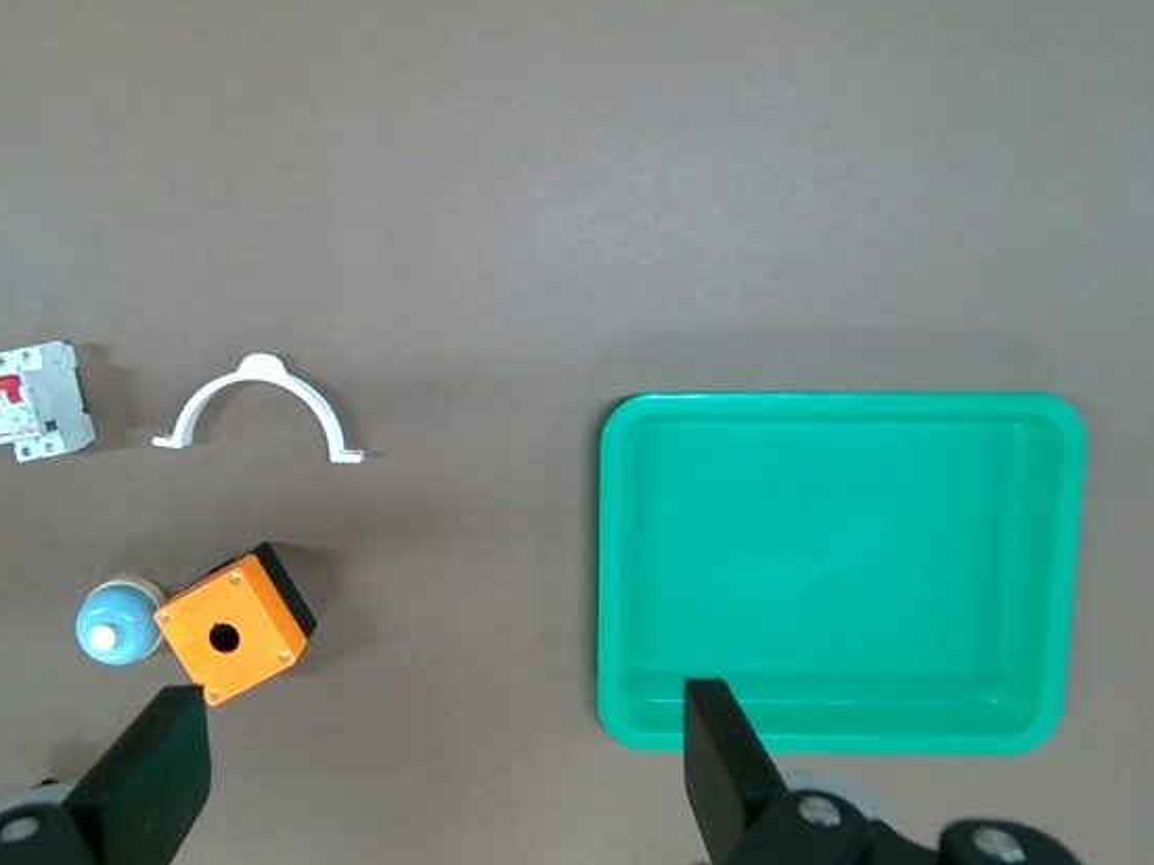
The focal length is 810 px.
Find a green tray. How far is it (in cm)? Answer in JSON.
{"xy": [855, 556], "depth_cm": 58.6}
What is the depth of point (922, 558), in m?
0.584
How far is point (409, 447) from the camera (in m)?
0.589
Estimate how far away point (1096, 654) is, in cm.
59.0
